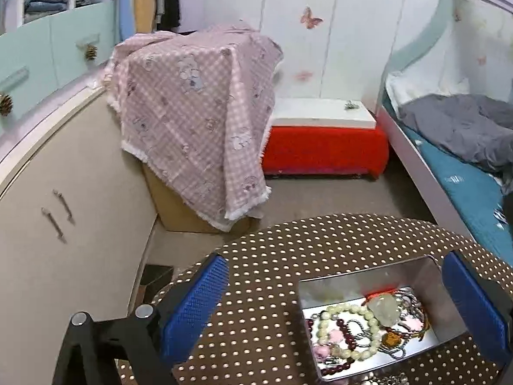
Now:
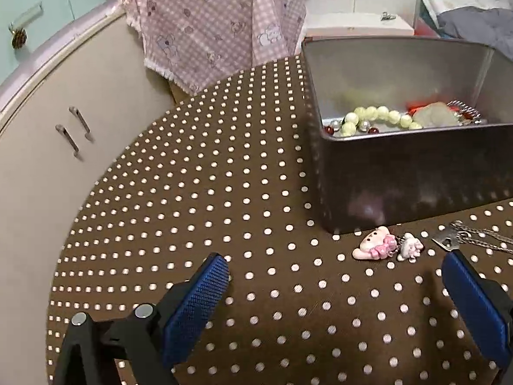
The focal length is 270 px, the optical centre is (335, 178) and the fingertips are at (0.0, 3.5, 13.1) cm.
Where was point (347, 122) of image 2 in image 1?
[323, 320]
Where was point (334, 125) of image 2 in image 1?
[314, 319]
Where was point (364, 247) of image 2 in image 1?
out of view
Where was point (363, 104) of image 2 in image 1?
[333, 298]
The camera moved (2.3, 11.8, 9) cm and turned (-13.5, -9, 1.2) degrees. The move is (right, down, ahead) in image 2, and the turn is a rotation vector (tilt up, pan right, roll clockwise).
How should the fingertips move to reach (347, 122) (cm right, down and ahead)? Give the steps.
Match in image 1: (323, 320)
Lens distortion: too large to triangulate
Estimated depth ≈ 18.0 cm
Right of the camera = (x - centre x) * depth / focal length = (347 - 335) * 18.0 / 270 = 0.8 cm
Down from the camera = (y - centre y) * depth / focal length = (122 - 178) * 18.0 / 270 = -3.7 cm
From the fingertips = (right, down, depth) - fingertips = (0.8, -3.7, 18.0) - (0.0, 3.5, 13.1) = (0.8, -7.2, 4.9) cm
Between the fingers? no
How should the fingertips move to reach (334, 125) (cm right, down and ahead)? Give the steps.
Match in image 1: (314, 319)
Lens distortion: too large to triangulate
Estimated depth ≈ 18.7 cm
Right of the camera = (x - centre x) * depth / focal length = (334 - 335) * 18.7 / 270 = -0.1 cm
Down from the camera = (y - centre y) * depth / focal length = (125 - 178) * 18.7 / 270 = -3.7 cm
From the fingertips = (right, down, depth) - fingertips = (-0.1, -3.7, 18.7) - (0.0, 3.5, 13.1) = (-0.1, -7.2, 5.6) cm
Between the fingers? no
